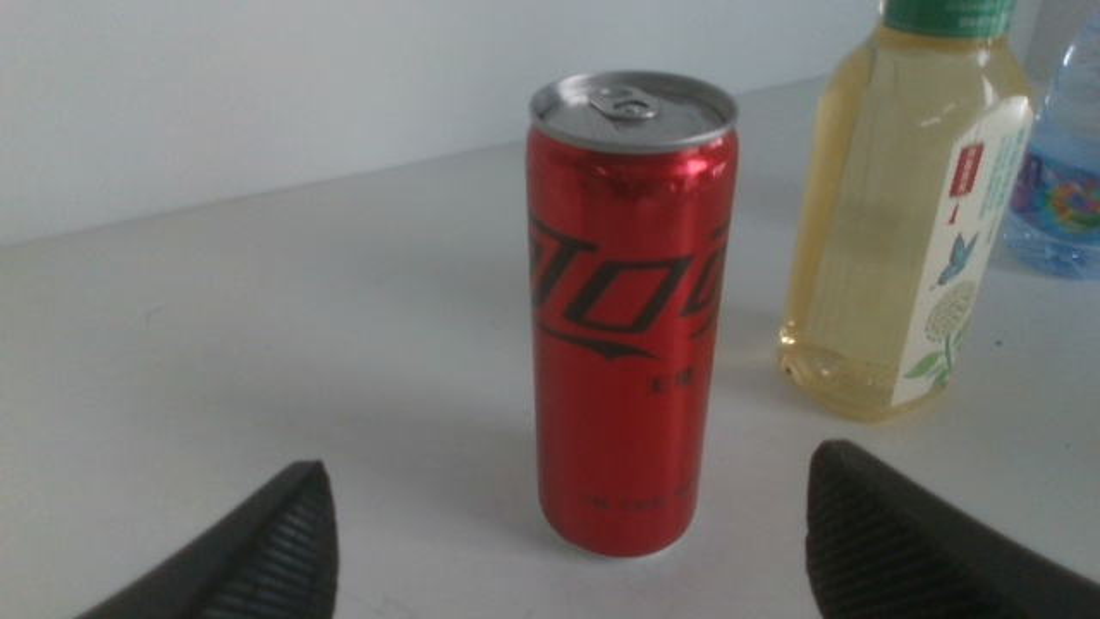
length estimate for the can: 6 inches
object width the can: 2 inches
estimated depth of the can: 8 inches
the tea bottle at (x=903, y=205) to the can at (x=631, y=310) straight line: 5 inches
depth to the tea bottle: 11 inches
